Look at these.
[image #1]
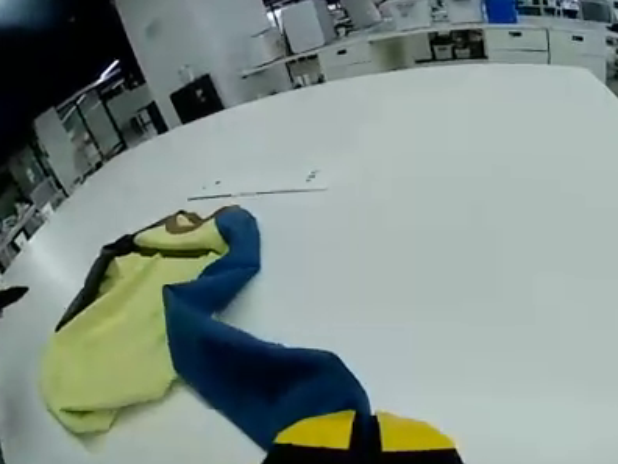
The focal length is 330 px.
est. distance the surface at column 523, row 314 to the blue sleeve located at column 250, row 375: 17.9 centimeters.
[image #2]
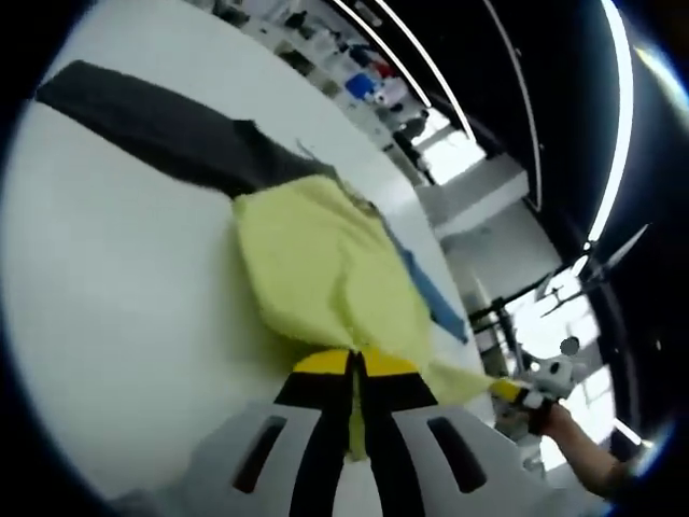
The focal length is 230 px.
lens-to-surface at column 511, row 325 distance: 72.5 centimeters.
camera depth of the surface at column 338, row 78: 178.5 centimeters.
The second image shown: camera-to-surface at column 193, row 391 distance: 8.1 centimeters.
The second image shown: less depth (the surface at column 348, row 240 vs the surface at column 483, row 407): The surface at column 348, row 240.
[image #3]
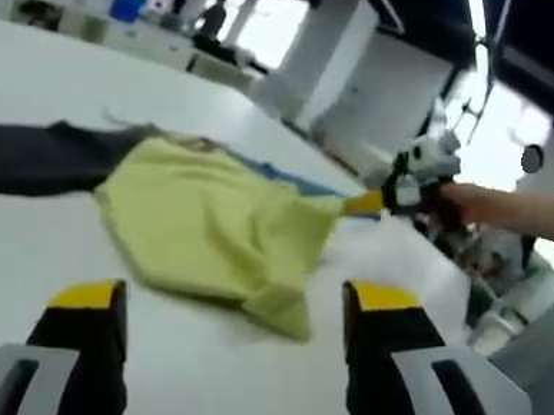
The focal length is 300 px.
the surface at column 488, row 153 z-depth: 304.5 centimeters.
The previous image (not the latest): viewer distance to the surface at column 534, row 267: 348.6 centimeters.
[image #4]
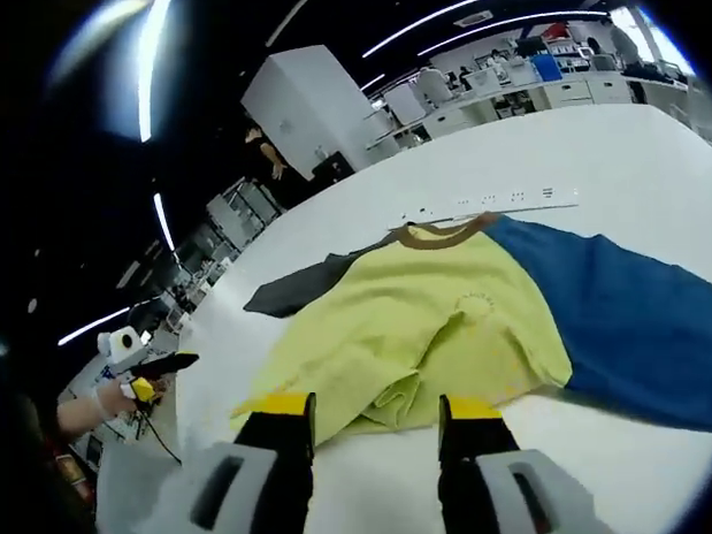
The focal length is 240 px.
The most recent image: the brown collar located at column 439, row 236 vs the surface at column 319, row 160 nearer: The brown collar located at column 439, row 236.
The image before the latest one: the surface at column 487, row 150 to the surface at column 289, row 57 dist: 312.3 centimeters.
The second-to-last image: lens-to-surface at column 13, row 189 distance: 19.2 centimeters.
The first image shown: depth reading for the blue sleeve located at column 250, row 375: 17.9 centimeters.
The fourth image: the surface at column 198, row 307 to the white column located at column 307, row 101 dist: 242.7 centimeters.
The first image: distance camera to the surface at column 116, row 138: 494.1 centimeters.
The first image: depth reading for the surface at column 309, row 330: 24.2 centimeters.
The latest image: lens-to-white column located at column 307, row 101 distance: 231.2 centimeters.
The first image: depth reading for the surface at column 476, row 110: 46.4 centimeters.
